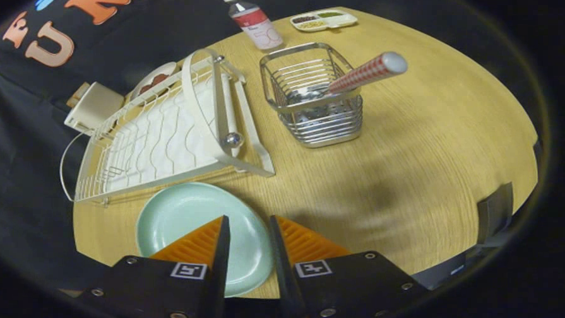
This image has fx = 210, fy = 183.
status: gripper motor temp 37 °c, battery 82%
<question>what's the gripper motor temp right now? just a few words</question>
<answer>37 °c</answer>
<question>Which is further into the scene, the small divided tray at x=324, y=19 or the red label at x=255, y=21? Return JSON.</question>
<answer>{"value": "small divided tray"}</answer>
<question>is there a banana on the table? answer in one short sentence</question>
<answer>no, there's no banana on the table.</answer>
<question>Looking at this photo, is the spot at x=86, y=222 farther from the camera than the spot at x=144, y=48? Return JSON.</question>
<answer>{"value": false}</answer>
<question>Tell me how far into the scene the spot at x=166, y=221 sits, measured from the camera. (in m) Return JSON.</question>
<answer>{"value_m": 0.238}</answer>
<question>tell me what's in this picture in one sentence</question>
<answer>a gripper reaches over a round wooden table with a pale green plate, a white dish rack, a wire basket holding something with a red and white handle, a bottle and a small divided tray.</answer>
<question>ok so the pale green plate at x=185, y=217 and the point at x=93, y=106, which one is further away from the camera in this shot
Return JSON.</question>
<answer>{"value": "point at x=93, y=106"}</answer>
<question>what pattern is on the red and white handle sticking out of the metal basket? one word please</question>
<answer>checkered</answer>
